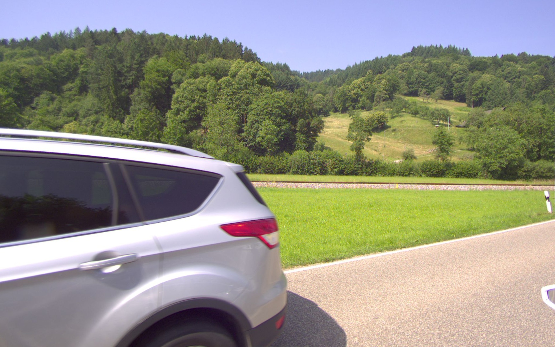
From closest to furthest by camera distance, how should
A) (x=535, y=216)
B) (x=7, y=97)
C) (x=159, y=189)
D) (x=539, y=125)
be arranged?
(x=159, y=189) < (x=535, y=216) < (x=7, y=97) < (x=539, y=125)

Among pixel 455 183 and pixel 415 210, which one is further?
pixel 455 183

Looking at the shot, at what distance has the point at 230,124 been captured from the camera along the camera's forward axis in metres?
66.4

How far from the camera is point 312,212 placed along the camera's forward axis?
2.12 m

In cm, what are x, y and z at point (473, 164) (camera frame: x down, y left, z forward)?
(-253, -4625, 6805)

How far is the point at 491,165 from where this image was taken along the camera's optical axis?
208 ft

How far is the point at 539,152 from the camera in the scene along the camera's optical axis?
71022 millimetres

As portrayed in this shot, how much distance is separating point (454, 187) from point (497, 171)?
47.2m

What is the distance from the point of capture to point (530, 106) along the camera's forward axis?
7426cm

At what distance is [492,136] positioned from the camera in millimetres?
63836

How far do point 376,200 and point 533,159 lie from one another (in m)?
68.5

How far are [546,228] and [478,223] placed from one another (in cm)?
169

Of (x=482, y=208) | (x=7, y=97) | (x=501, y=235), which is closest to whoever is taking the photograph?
(x=501, y=235)

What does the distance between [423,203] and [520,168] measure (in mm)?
66108

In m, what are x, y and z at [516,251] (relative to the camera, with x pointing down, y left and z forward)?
(1.50, -4.90, 5.87)

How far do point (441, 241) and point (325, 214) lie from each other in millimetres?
6004

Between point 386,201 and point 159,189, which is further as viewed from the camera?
point 386,201

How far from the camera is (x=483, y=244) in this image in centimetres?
659

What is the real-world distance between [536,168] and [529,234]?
245 ft

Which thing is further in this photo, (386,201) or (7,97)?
(7,97)

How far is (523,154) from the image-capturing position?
7325 centimetres

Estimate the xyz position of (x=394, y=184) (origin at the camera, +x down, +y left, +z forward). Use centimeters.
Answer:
(103, -1442, 3570)

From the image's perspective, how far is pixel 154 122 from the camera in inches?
2525
